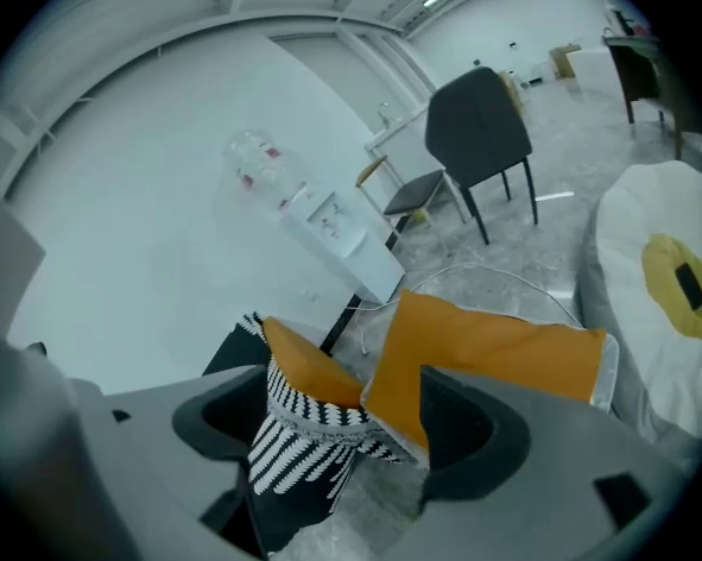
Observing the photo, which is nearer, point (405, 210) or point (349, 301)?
point (405, 210)

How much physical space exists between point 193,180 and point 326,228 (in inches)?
32.30

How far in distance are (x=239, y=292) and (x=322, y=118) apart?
1446 mm

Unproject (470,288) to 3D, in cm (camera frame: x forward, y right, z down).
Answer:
(81.0, 60.1, 3.8)

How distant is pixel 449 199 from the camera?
1.40 metres

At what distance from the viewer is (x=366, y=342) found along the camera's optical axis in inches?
41.76

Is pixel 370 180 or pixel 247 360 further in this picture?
pixel 370 180

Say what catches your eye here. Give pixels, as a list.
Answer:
- storage bin [605, 364]

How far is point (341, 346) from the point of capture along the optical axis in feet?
3.89

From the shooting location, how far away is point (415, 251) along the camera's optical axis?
1308 millimetres

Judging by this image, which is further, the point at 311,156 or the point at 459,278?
the point at 311,156

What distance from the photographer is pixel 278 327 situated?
79.1cm

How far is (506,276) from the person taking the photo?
0.70 metres

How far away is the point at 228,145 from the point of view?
2.133ft

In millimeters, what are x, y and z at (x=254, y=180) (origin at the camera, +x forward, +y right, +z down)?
(753, -474, -503)

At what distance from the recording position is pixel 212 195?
778 mm

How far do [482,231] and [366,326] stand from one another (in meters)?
0.89

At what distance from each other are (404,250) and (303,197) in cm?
90.5
